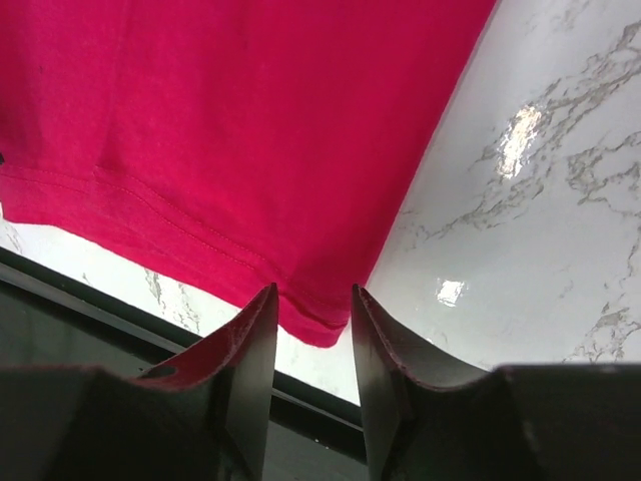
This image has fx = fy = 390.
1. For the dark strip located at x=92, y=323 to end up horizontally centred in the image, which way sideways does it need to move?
right
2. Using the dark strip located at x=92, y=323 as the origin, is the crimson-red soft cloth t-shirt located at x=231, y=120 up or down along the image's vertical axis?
up
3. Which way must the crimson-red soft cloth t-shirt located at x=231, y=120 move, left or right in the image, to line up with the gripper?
right
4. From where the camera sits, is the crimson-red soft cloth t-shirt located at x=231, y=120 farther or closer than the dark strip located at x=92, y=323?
closer
